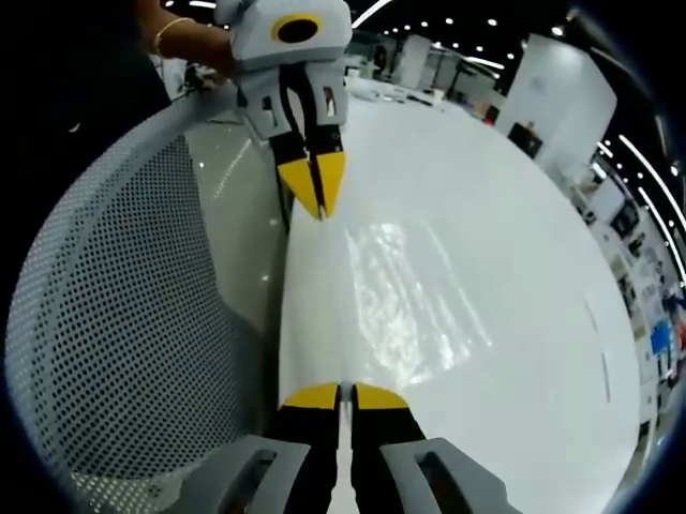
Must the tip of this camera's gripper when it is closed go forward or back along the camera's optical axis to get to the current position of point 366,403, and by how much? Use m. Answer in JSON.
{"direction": "back", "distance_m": 0.041}

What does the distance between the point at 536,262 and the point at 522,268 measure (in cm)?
6.3

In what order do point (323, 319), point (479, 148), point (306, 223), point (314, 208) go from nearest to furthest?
1. point (314, 208)
2. point (323, 319)
3. point (306, 223)
4. point (479, 148)

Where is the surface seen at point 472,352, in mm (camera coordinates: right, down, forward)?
(126, 77, 188)

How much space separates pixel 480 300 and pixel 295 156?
237 millimetres

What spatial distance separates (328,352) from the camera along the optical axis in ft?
0.57

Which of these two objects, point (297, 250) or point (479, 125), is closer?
point (297, 250)

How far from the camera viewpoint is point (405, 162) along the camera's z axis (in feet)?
1.23

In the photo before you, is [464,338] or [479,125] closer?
[464,338]

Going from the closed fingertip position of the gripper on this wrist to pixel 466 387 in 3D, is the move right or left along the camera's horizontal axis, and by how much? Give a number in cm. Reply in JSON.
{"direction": "right", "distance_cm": 10.2}

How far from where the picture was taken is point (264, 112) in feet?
0.39

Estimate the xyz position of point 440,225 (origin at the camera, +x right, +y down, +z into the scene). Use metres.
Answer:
(0.131, -0.067, 0.284)

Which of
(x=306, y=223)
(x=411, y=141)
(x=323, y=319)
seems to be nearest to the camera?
(x=323, y=319)

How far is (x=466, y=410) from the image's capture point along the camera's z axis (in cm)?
15.6

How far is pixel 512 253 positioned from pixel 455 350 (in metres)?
0.22

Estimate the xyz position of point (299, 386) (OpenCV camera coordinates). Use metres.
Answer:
(-0.033, 0.084, 0.154)

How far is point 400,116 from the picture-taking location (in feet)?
1.93

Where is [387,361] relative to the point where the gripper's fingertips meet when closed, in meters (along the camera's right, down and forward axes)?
(0.025, 0.016, 0.048)

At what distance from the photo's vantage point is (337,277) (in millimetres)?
213

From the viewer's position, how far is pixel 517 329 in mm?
211

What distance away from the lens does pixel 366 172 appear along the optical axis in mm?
326

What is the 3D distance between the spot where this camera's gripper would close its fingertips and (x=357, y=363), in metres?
0.05

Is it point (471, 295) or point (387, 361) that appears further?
point (471, 295)

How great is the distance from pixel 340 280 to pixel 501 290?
0.21 m

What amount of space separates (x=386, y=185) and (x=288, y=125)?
21.4 cm

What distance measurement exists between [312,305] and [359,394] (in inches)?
4.27

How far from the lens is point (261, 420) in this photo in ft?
0.45
